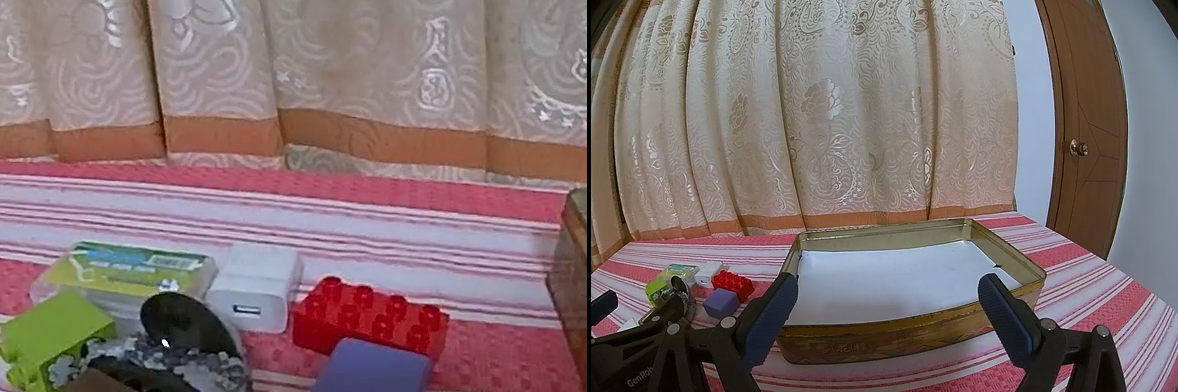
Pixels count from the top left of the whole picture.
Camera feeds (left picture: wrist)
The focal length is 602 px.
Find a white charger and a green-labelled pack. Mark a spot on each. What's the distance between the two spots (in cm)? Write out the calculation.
White charger: at (255, 288), depth ≈ 27.4 cm
Green-labelled pack: at (133, 264), depth ≈ 27.9 cm
Gap in the image plane ≈ 5.9 cm
Depth gap = 27.9 - 27.4 = 0.5 cm
Distance = √(gap in the image plane² + depth gap²) = √(5.9² + 0.5²) = 5.9 cm
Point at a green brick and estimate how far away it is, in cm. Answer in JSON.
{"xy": [54, 338], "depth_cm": 22.2}
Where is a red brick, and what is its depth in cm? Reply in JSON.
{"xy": [371, 318], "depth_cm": 25.8}
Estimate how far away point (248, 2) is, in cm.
38.7
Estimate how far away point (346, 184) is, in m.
0.427
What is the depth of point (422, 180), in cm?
43.7
